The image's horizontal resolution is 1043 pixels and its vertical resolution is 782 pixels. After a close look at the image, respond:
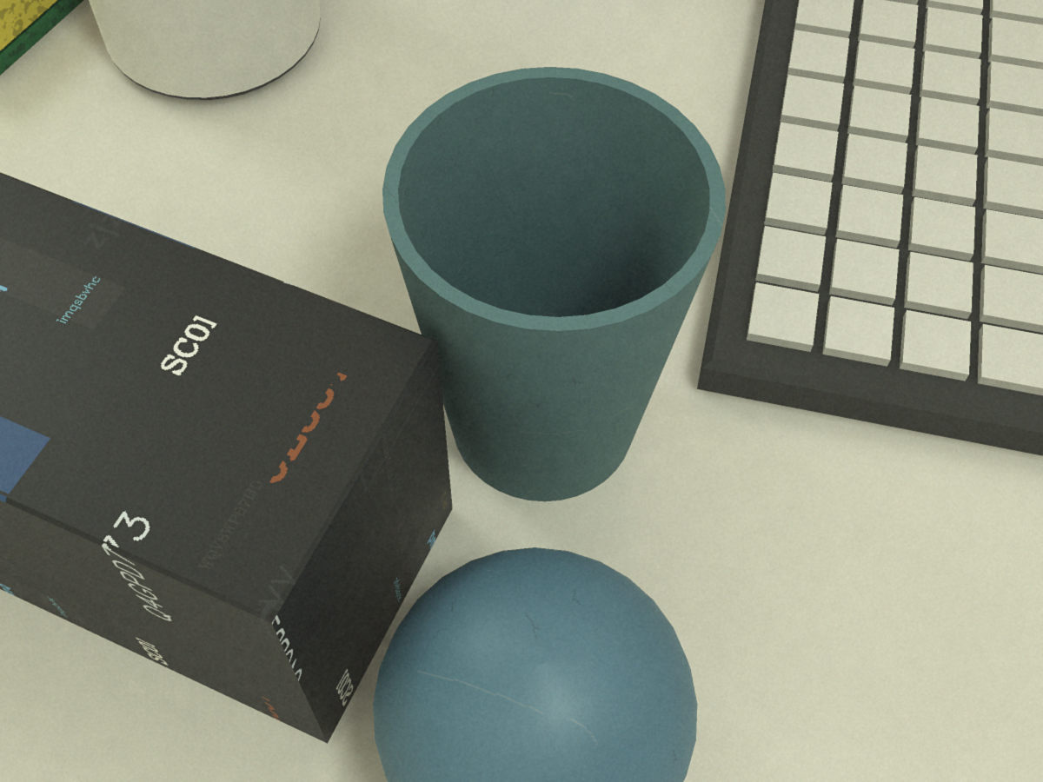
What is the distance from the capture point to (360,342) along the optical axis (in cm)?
23.0

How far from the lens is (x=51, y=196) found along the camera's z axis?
24.8cm

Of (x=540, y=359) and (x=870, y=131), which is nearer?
(x=540, y=359)

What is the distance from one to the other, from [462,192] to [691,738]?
0.400 feet

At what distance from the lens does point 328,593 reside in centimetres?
22.6

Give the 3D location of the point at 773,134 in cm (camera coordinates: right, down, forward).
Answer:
(7.1, -7.2, 34.1)

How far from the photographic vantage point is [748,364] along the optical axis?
0.301 meters

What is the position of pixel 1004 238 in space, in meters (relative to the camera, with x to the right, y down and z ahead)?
(0.126, -0.040, 0.318)

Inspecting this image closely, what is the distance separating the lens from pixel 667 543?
29.0 centimetres

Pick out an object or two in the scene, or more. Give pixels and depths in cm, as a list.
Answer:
- ball [534, 678]: 20.9 cm

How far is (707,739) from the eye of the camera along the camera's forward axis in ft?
0.873

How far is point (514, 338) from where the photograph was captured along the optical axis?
22.0cm

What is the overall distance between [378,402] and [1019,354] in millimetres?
168

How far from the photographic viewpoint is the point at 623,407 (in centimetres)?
25.7

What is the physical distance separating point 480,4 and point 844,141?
0.126m

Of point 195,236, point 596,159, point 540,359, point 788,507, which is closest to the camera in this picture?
point 540,359

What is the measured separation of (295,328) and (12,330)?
0.176 feet

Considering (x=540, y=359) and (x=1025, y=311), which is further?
(x=1025, y=311)
